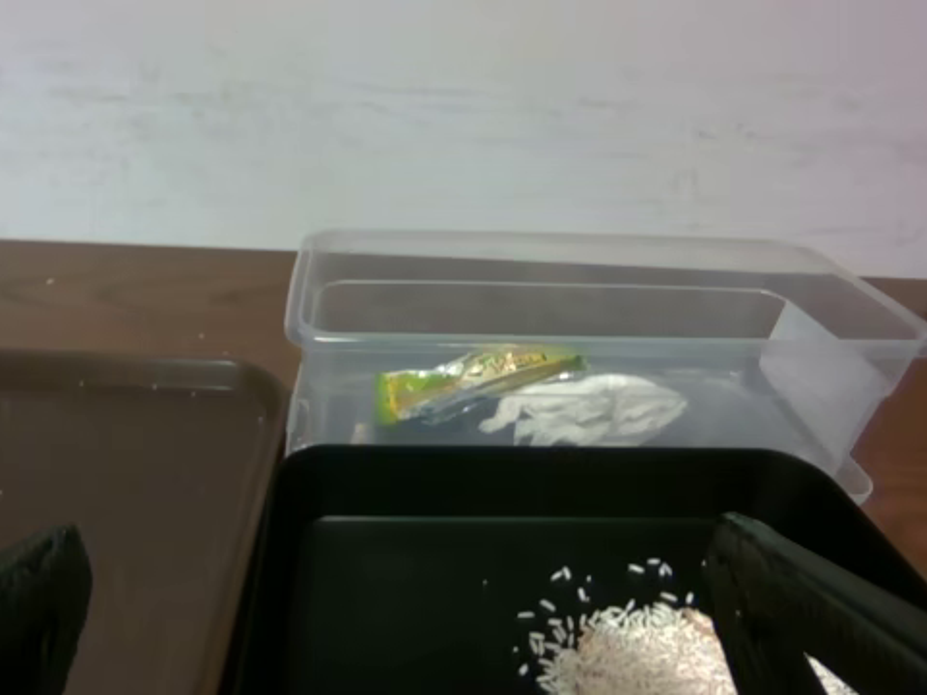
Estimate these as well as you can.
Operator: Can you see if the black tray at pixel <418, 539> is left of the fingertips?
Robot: nope
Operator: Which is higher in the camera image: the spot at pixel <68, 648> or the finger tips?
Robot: the finger tips
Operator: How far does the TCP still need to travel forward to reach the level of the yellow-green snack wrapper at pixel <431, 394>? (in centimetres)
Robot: ~25.3cm
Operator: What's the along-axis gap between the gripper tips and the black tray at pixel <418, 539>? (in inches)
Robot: ~6.7in
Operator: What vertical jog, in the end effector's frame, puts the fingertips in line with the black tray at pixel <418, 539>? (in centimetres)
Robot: 14.6cm down
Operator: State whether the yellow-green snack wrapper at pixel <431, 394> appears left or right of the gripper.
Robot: right
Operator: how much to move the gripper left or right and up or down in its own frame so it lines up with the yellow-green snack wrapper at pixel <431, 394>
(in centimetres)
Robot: 2.6cm to the right / 10.9cm down
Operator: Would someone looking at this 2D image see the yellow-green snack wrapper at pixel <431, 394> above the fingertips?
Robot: yep
